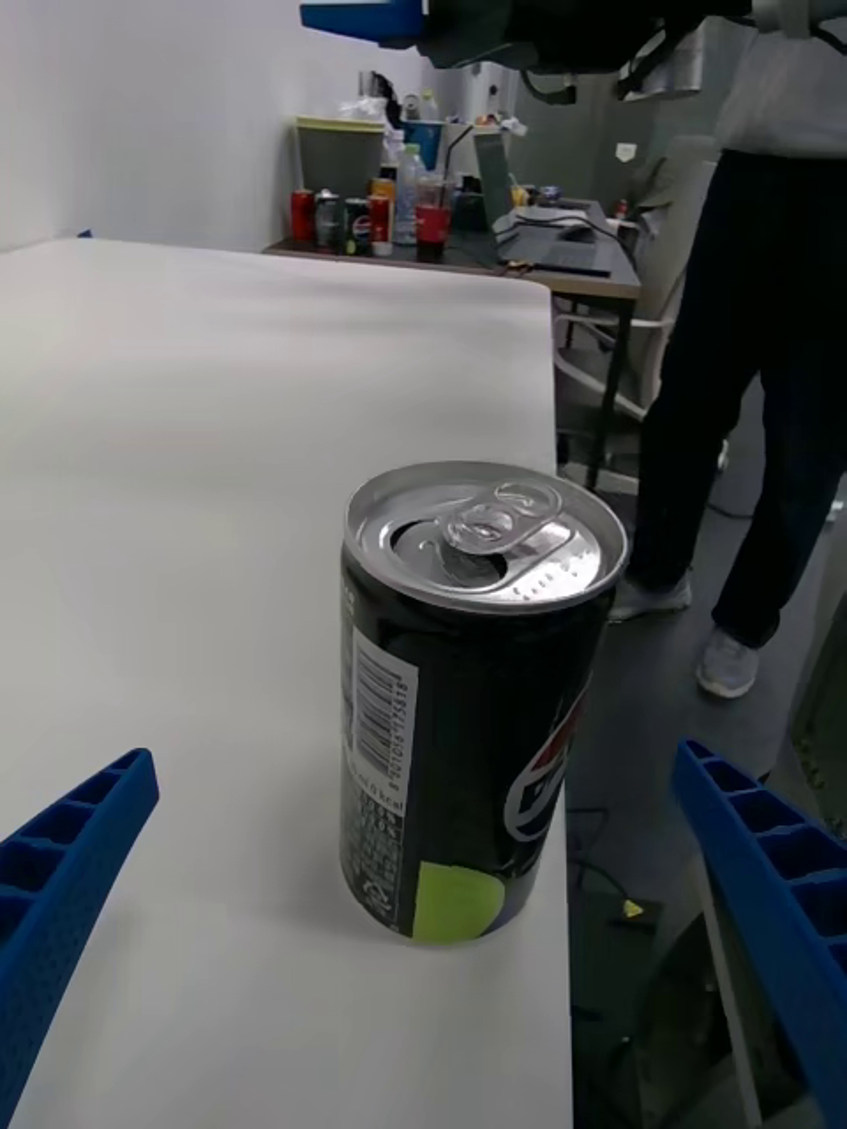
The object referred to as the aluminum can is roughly 11 cm long.
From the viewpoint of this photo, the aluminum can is 12 cm away.
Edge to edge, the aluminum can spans 5 cm.
